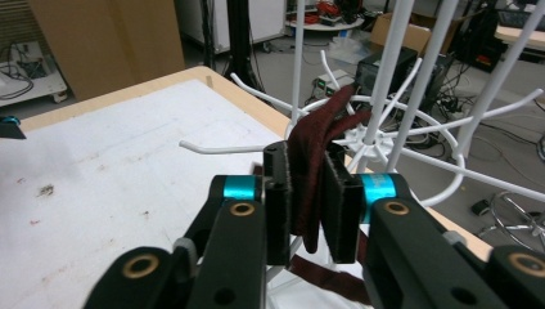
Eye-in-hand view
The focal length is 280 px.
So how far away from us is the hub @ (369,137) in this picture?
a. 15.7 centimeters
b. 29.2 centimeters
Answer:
a
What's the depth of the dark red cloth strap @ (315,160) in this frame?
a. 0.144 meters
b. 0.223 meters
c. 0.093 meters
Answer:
c
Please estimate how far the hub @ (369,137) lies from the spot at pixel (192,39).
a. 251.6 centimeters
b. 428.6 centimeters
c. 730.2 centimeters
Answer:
a
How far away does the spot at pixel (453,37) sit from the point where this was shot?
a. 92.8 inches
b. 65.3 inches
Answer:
a
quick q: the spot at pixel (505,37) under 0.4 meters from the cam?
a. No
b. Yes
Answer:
a
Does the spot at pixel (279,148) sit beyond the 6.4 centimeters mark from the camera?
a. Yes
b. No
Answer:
a
